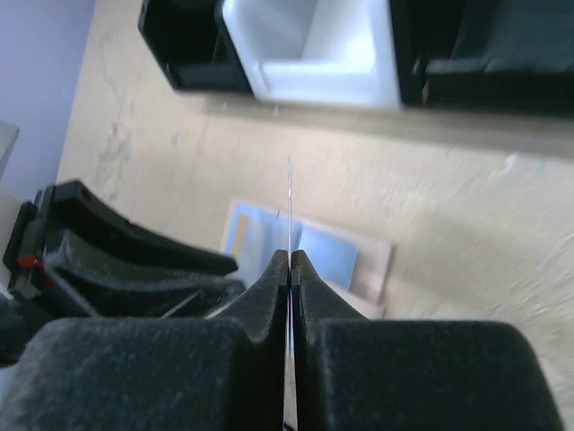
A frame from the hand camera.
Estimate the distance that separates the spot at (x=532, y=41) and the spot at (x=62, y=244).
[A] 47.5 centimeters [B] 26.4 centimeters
[B]

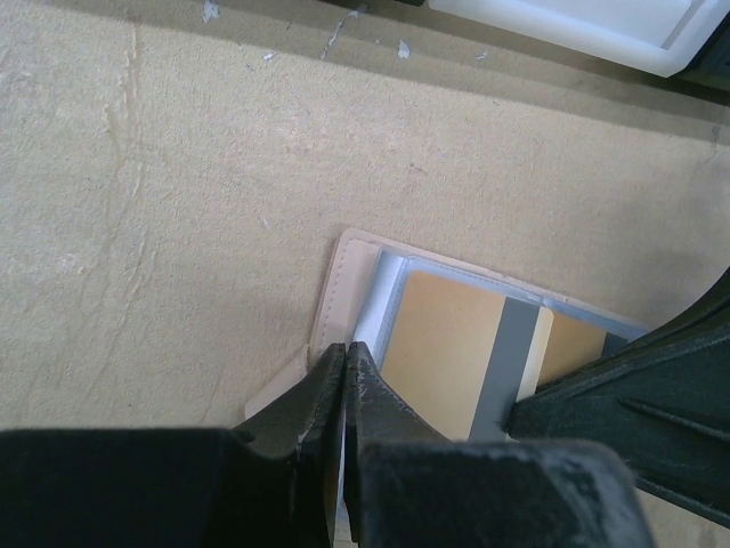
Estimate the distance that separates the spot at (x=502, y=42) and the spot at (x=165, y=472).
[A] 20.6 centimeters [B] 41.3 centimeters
[A]

